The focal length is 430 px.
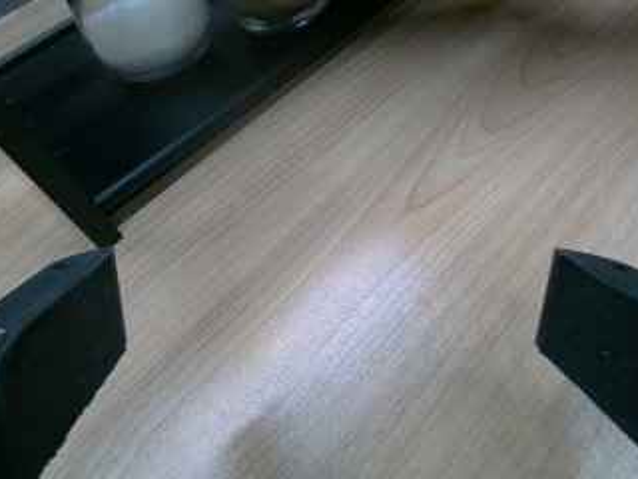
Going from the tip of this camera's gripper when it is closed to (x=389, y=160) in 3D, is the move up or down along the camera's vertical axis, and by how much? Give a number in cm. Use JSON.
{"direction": "up", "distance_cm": 3.7}

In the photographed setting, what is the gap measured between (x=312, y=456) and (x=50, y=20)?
16.24 inches

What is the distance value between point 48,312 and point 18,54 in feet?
0.942

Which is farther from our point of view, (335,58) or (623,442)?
(335,58)

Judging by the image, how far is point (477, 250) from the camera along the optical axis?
133 mm

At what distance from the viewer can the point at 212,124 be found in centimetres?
17.9

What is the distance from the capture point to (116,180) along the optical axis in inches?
6.49

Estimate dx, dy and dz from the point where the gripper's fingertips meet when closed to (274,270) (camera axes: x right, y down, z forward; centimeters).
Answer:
(-1.6, 0.3, 2.9)

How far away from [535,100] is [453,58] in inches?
1.76

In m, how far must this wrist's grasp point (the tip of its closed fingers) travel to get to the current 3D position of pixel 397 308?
0.028

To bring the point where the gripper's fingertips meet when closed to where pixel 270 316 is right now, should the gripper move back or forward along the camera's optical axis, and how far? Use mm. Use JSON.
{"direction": "forward", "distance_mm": 19}

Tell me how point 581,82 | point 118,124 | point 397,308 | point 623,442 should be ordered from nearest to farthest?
point 623,442
point 397,308
point 581,82
point 118,124

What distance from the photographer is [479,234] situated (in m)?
0.136

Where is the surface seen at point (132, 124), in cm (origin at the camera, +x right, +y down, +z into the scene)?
(-8.7, -5.4, 19.6)

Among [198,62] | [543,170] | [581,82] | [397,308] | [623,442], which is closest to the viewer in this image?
[623,442]

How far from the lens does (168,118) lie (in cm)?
19.4

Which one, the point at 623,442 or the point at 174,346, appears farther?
the point at 174,346

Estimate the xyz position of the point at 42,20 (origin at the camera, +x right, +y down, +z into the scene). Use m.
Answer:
(-0.240, -0.190, 0.356)

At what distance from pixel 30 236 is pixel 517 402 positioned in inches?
7.54

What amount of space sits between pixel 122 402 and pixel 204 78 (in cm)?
15.3

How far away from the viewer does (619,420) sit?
0.075m

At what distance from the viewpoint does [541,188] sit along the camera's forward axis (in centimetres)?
14.3

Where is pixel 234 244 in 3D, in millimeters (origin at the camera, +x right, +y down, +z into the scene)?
(-31, 2, 153)

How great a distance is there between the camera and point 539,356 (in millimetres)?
111

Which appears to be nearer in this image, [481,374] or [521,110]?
[481,374]

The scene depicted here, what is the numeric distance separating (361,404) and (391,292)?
34mm

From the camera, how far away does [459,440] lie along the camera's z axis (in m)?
0.103
